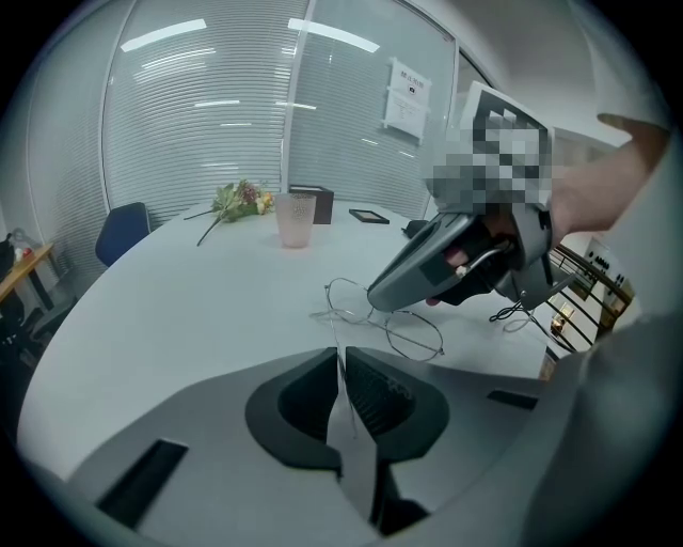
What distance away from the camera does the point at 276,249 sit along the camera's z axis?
0.295 meters

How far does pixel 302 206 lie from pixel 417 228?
319 millimetres

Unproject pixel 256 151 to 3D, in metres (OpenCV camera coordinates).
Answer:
(-0.403, -0.566, 0.603)

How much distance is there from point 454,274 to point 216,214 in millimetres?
653

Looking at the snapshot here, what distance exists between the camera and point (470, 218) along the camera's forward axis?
7.6 cm

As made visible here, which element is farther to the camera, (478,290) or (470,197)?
(478,290)

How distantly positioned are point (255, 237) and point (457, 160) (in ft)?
1.203

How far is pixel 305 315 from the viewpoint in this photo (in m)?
0.173

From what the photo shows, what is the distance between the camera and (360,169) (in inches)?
33.46

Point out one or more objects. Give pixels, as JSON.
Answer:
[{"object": "white counter", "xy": [180, 311]}, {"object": "glasses", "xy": [393, 326]}]

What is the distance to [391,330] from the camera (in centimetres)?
16.9

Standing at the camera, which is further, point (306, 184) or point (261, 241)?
point (306, 184)

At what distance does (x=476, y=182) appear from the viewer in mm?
71

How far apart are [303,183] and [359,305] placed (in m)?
0.808

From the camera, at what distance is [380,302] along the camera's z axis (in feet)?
0.429

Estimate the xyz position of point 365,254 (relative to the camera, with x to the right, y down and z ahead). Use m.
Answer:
(0.048, -0.033, 0.326)

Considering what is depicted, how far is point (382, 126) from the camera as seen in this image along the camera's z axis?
2.433 feet

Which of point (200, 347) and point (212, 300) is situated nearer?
point (200, 347)
